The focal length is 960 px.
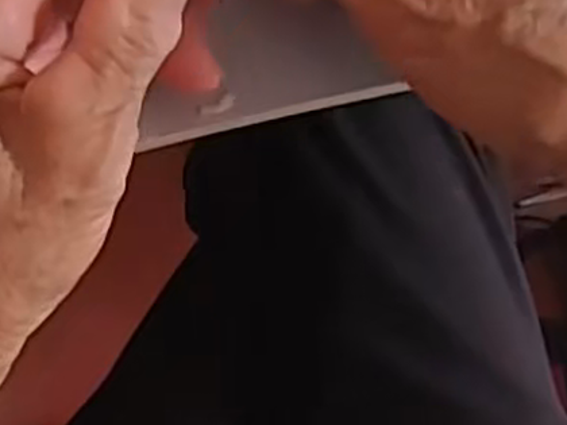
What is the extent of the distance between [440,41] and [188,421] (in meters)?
0.262

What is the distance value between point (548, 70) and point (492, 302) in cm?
24.0

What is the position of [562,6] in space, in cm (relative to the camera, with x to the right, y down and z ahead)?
(5.6, -4.3, 21.0)

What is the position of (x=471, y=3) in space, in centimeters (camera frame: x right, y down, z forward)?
(3.8, -4.4, 20.7)

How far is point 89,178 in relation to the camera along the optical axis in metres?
0.195

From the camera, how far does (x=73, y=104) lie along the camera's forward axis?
0.193 metres

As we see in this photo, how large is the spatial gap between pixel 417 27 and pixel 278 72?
5.9 centimetres

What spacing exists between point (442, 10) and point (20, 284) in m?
0.106

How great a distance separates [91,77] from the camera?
195mm

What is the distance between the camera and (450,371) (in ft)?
1.347

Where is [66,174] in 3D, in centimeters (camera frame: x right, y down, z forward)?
(-4.4, -0.8, 19.2)

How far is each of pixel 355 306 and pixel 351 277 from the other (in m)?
0.012

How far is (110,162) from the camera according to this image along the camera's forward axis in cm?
19.7

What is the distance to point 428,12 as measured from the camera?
0.208 m

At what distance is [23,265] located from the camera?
19.8 centimetres

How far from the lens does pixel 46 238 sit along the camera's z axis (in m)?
0.198

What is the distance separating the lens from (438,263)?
428 mm
